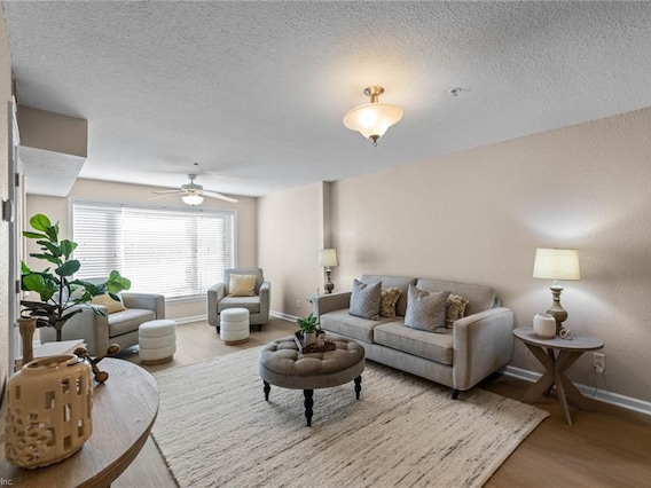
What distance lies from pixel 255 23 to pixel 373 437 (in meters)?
2.52

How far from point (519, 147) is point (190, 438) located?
12.2 feet

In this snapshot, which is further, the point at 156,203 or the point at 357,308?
the point at 156,203

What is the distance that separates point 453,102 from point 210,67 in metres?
1.66

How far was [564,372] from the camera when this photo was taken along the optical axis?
2.59m

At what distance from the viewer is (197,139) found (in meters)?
3.13

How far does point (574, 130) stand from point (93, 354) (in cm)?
515

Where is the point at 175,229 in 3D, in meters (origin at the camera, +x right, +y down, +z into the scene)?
(-2.57, -0.25, 5.67)

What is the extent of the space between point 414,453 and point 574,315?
1.89 m

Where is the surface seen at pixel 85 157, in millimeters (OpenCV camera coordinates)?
(-1951, -706, 2714)

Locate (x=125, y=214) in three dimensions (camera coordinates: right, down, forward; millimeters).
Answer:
(-3105, -455, 5158)

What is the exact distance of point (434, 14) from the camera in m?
1.46

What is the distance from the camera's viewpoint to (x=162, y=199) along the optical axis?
544 centimetres

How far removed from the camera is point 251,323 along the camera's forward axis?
16.0 ft

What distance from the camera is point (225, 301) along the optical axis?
4962 millimetres

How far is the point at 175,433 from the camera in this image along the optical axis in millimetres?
2303

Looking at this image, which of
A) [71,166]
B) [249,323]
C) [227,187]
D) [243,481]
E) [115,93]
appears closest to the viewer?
[243,481]

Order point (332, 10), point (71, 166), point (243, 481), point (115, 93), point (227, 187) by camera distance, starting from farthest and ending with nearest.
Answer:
1. point (227, 187)
2. point (71, 166)
3. point (115, 93)
4. point (243, 481)
5. point (332, 10)

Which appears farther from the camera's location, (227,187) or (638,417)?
(227,187)

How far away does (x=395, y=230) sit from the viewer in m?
4.16

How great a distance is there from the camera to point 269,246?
6.25 metres

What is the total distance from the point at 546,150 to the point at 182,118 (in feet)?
10.5

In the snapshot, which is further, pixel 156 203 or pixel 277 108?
pixel 156 203
